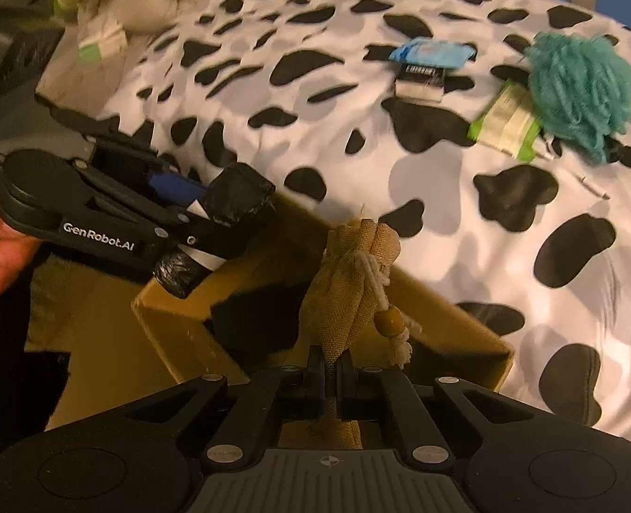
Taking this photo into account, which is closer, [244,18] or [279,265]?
[279,265]

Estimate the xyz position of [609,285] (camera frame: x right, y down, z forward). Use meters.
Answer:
(0.212, 0.019, 0.187)

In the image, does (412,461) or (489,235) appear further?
(489,235)

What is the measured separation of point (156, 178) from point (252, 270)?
165mm

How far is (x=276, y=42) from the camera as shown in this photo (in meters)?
0.47

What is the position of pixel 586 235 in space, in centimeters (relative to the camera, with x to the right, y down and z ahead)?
(20.7, -1.8, 20.9)

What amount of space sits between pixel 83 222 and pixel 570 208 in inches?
12.41

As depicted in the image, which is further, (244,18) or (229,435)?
(244,18)

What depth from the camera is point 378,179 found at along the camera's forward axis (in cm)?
29.9

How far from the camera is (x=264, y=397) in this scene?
0.08 metres

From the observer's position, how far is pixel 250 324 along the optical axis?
330 millimetres

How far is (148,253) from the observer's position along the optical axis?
0.15 meters

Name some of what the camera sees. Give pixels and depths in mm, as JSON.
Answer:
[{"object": "tan drawstring pouch", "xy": [357, 272], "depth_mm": 132}, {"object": "open cardboard box", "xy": [184, 319], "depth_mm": 315}]

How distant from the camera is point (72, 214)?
117 mm

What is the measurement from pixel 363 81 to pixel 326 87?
1.66 inches

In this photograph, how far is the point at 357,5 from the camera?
46.3 centimetres

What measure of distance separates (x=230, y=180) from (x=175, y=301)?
15.3cm

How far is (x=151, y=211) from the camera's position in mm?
153
